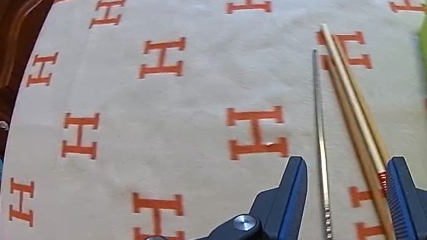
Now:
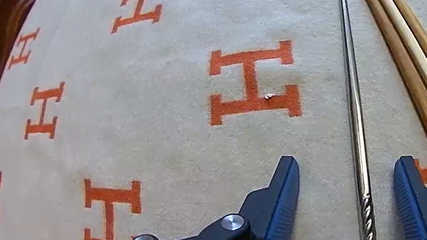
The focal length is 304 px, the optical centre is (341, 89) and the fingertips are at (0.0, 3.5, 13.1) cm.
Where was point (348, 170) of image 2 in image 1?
[316, 191]
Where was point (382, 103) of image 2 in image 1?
[337, 152]
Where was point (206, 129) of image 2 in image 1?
[228, 162]
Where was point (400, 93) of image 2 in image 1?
[348, 146]
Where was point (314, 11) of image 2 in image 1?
[296, 85]
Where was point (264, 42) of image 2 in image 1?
[264, 105]
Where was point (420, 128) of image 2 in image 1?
[359, 168]
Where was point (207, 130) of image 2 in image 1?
[228, 163]
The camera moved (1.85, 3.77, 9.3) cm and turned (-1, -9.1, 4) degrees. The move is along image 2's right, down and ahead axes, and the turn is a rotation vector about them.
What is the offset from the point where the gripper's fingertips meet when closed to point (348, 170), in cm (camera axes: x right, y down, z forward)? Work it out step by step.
Same point in image 1: (316, 191)
Lens distortion: small
Without the rotation = (316, 191) rotated by (1, 9.1, -4) degrees = (371, 185)
Disparity in x = 371 − 348 = 23 px
Pixels from centre = 371 − 341 = 30 px
Depth = (focal length × move right − pixels from centre × move ahead) ÷ disparity = (304 × 1.85 − 30 × 9.3) ÷ 23 = (562.4 − 279) ÷ 23 = 283.4 ÷ 23 = 12.3 cm
Right of the camera = (x − centre x) × depth ÷ focal length = (348 − 341) × 12.3 ÷ 304 = 0.3 cm
Down from the camera = (y − centre y) × depth ÷ focal length = (170 − 89) × 12.3 ÷ 304 = 3.3 cm
From the fingertips = (right, down, depth) − fingertips = (0.3, 3.3, 12.3) − (0.0, 3.5, 13.1) = (0.3, -0.2, -0.8) cm
If I closed now, would that point be between the fingertips? yes
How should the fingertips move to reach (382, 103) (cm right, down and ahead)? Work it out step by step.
Same point in image 1: (337, 152)
Lens distortion: small
Without the rotation = (337, 152) rotated by (1, 9.1, -4) degrees = (390, 146)
Disparity in y = 146 − 103 = 43 px
Pixels from centre = 146 − 89 = 57 px
Depth = (focal length × move down − pixels from centre × move ahead) ÷ disparity = (304 × 3.77 − 57 × 9.3) ÷ 43 = (1146.08 − 530.1) ÷ 43 = 615.98 ÷ 43 = 14.3 cm
Right of the camera = (x − centre x) × depth ÷ focal length = (382 − 341) × 14.3 ÷ 304 = 1.9 cm
Down from the camera = (y − centre y) × depth ÷ focal length = (103 − 89) × 14.3 ÷ 304 = 0.7 cm
From the fingertips = (right, down, depth) − fingertips = (1.9, 0.7, 14.3) − (0.0, 3.5, 13.1) = (1.9, -2.8, 1.2) cm
If I closed now, would that point be between the fingertips? no
